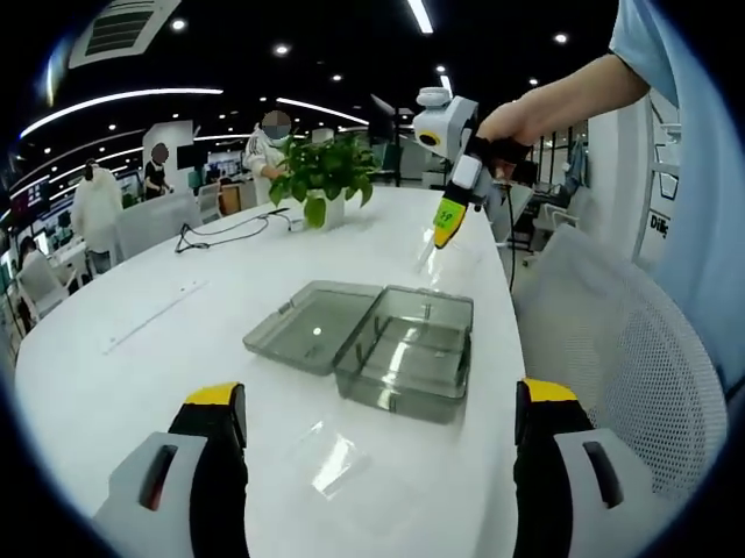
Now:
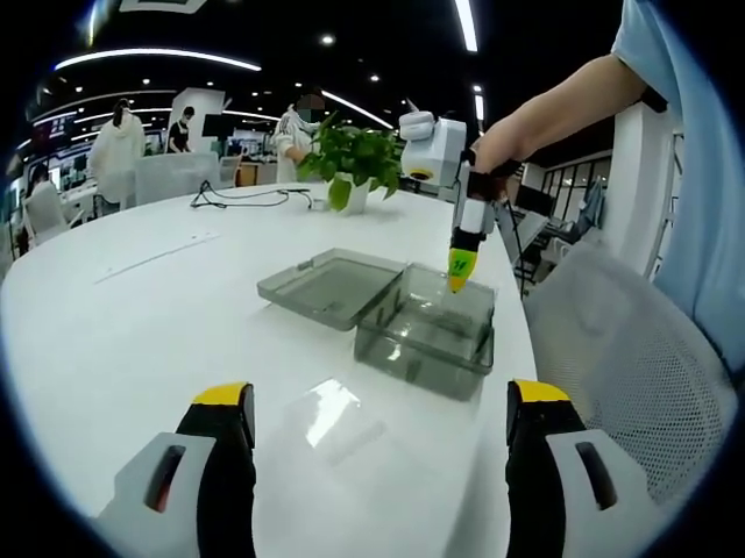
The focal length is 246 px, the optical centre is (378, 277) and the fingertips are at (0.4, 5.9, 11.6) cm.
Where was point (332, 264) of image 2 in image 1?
[312, 298]
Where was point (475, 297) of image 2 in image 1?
[455, 309]
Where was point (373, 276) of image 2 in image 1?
[351, 304]
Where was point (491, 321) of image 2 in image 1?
[470, 338]
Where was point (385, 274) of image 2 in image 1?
[363, 301]
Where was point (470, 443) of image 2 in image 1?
[455, 463]
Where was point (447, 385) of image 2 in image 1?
[428, 413]
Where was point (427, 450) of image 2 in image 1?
[413, 475]
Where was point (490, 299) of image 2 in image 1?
[469, 311]
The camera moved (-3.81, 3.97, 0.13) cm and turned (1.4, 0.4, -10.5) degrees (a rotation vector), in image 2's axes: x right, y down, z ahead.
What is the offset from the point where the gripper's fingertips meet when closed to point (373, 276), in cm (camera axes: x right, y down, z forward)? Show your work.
In image 1: (351, 304)
Lens distortion: small
Corrected for the turn = (351, 304) rotated by (-1.4, -0.4, 10.5) degrees = (344, 305)
Disparity in x = 344 - 373 = -29 px
Pixels from centre = 344 - 378 = -34 px
Depth = (focal length * move right - pixels from centre * move ahead) / disparity = (246 * (-3.81) - (-34) * 0.13) / (-29) = (-937.26 - (-4.42)) / (-29) = -932.84 / (-29) = 32.2 cm
Right of the camera = (x - centre x) * depth / focal length = (373 - 378) * 32.2 / 246 = -0.7 cm
Down from the camera = (y - centre y) * depth / focal length = (276 - 277) * 32.2 / 246 = -0.1 cm
From the fingertips = (right, down, depth) - fingertips = (-0.7, -0.1, 32.2) - (0.4, 5.9, 11.6) = (-1.1, -6.0, 20.6) cm
Between the fingers? no
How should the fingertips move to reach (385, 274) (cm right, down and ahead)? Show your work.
In image 1: (363, 301)
Lens distortion: small
Corrected for the turn = (363, 301) rotated by (-1.4, -0.4, 10.5) degrees = (357, 304)
Disparity in y = 304 - 274 = 30 px
Pixels from centre = 304 - 277 = 27 px
Depth = (focal length * move down - pixels from centre * move ahead) / disparity = (246 * 3.97 - 27 * 0.13) / 30 = (976.62 - 3.51) / 30 = 973.11 / 30 = 32.4 cm
Right of the camera = (x - centre x) * depth / focal length = (385 - 378) * 32.4 / 246 = 0.9 cm
Down from the camera = (y - centre y) * depth / focal length = (274 - 277) * 32.4 / 246 = -0.4 cm
From the fingertips = (right, down, depth) - fingertips = (0.9, -0.4, 32.4) - (0.4, 5.9, 11.6) = (0.5, -6.3, 20.8) cm
Between the fingers? no
